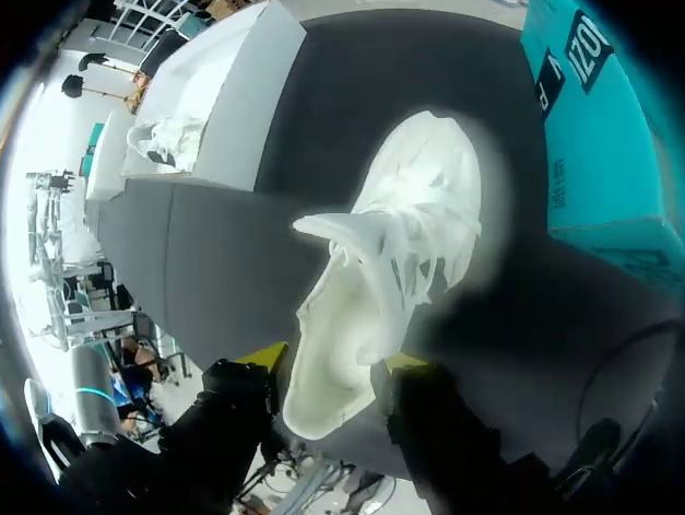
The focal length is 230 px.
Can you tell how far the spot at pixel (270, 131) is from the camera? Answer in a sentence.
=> It's 0.266 m away.
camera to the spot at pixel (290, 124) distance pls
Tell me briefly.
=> Maybe 0.255 m.
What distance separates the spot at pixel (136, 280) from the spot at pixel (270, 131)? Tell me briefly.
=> About 0.625 m apart.
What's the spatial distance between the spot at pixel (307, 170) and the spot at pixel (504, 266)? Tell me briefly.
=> Estimated: 0.233 m.
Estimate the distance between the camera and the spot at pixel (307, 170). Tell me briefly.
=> Estimated at 0.250 m.
